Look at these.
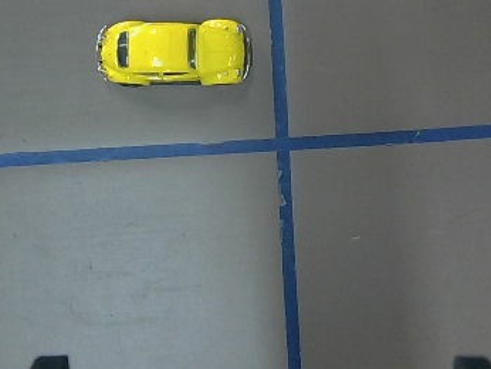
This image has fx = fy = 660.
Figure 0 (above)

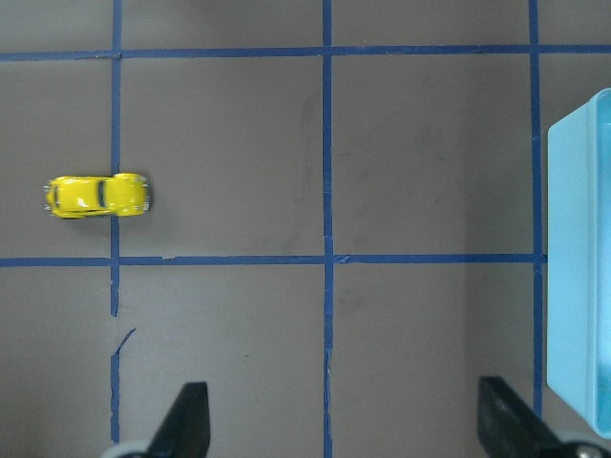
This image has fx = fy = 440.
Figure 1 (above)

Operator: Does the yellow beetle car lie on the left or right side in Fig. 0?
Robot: Left.
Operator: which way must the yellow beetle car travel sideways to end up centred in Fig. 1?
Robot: Right.
